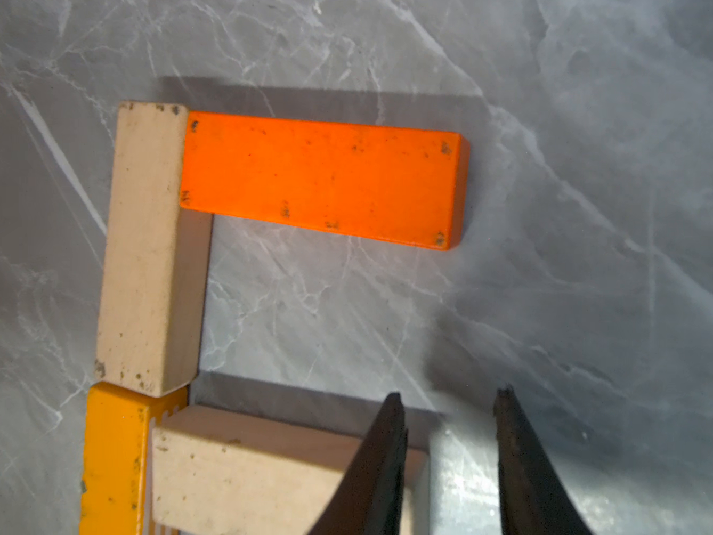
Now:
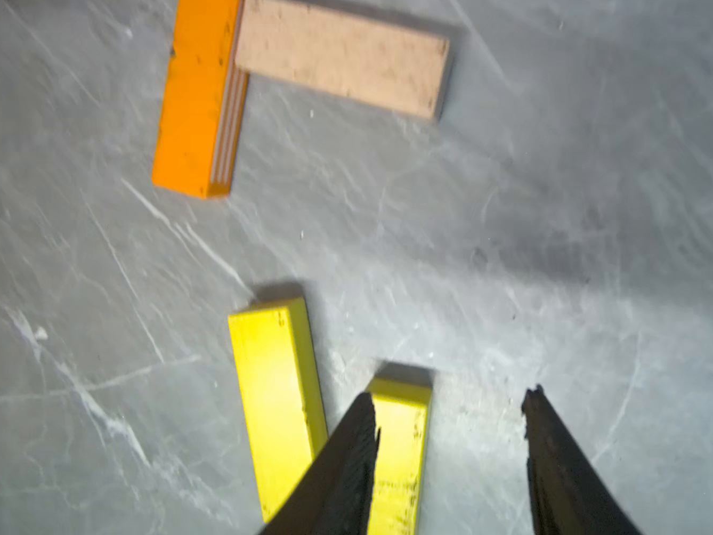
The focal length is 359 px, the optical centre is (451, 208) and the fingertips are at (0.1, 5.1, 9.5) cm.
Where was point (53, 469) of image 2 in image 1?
out of view
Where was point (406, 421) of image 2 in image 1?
out of view
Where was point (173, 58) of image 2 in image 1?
[85, 491]
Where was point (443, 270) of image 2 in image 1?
out of view
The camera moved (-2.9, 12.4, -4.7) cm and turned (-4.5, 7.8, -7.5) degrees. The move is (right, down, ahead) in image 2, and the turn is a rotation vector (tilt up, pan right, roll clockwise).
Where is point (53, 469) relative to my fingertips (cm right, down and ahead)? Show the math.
Match in image 1: out of view, so can't triangulate
Estimated depth ≈ 19.0 cm
Right of the camera ≈ -21.1 cm
Down from the camera ≈ 12.9 cm
From the fingertips = (right, down, depth) − fingertips = (-21.1, 12.9, 19.0) − (0.1, 5.1, 9.5) = (-21.2, 7.8, 9.5) cm
If I closed now, would that point be between the fingertips? no
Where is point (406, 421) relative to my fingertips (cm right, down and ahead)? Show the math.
Match in image 1: out of view, so can't triangulate
Estimated depth ≈ 15.2 cm
Right of the camera ≈ -1.9 cm
Down from the camera ≈ 8.4 cm
From the fingertips = (right, down, depth) − fingertips = (-1.9, 8.4, 15.2) − (0.1, 5.1, 9.5) = (-2.0, 3.3, 5.7) cm
If I closed now, would that point be between the fingertips? no
